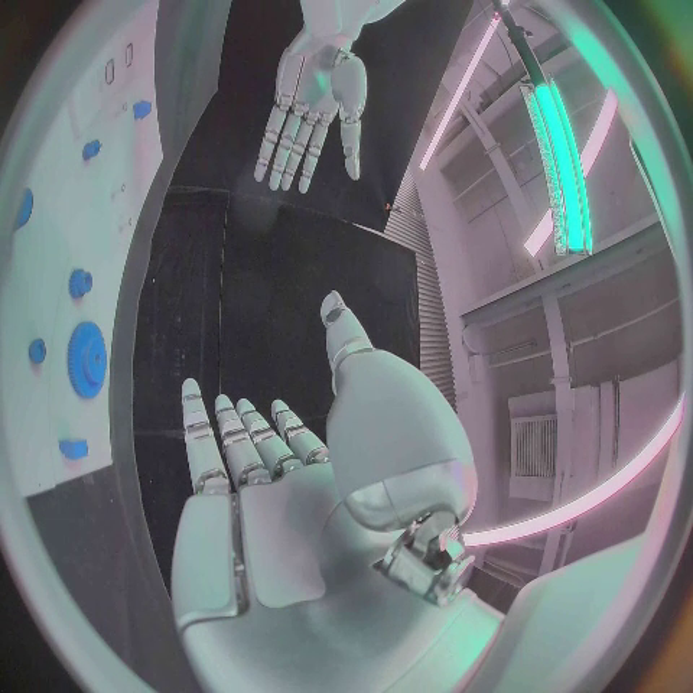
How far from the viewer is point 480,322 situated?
5.222 ft

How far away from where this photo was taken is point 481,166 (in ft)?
5.652

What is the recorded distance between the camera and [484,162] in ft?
5.469

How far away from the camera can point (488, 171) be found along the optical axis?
168.0cm

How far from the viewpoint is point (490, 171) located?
1662 millimetres

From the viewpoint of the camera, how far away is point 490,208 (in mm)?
1892
